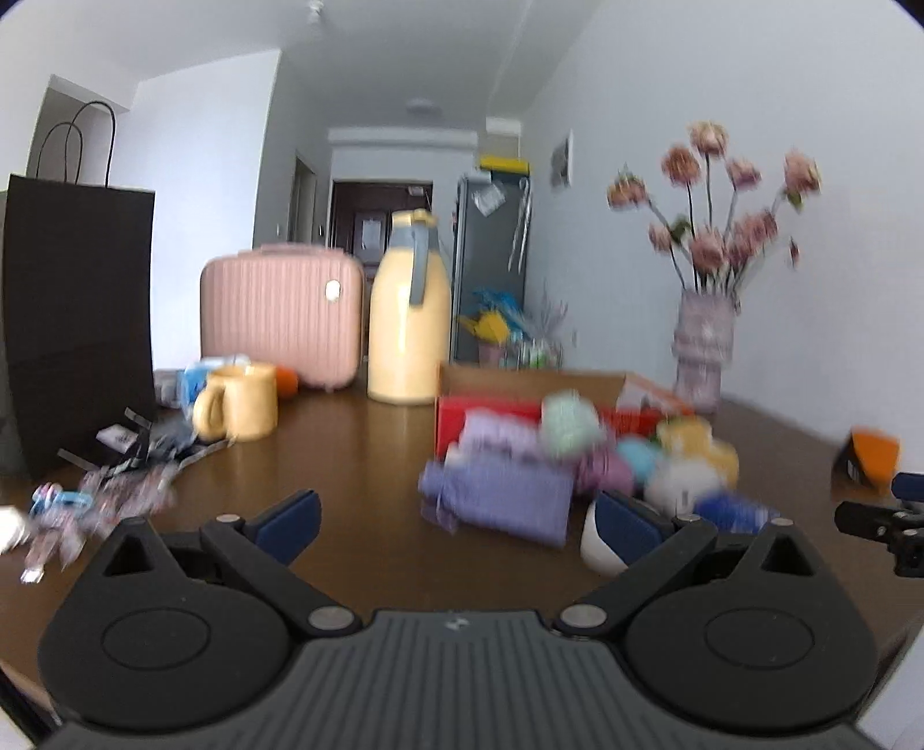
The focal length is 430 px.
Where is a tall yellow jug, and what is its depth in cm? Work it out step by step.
Position in the image: (411, 311)
Opposite edges: (372, 305), (449, 309)
Span in pixels = √((449 - 372)² + (309 - 305)²) = 77 px
True span ≈ 12.7 cm
Depth = focal length × true span / span in pixels = 430 × 12.7 / 77 = 70.9 cm
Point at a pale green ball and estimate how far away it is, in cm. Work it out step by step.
Position in the image: (568, 424)
Opposite edges: (539, 437), (597, 413)
Span in pixels = √((597 - 539)² + (437 - 413)²) = 63 px
True span ≈ 6.2 cm
Depth = focal length × true span / span in pixels = 430 × 6.2 / 63 = 42.3 cm
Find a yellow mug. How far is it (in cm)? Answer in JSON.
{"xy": [239, 404], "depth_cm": 48.0}
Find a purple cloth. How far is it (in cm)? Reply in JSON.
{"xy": [496, 496], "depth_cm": 35.4}
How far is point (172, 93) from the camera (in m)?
2.18
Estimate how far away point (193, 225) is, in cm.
247.4
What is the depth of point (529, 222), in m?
3.12
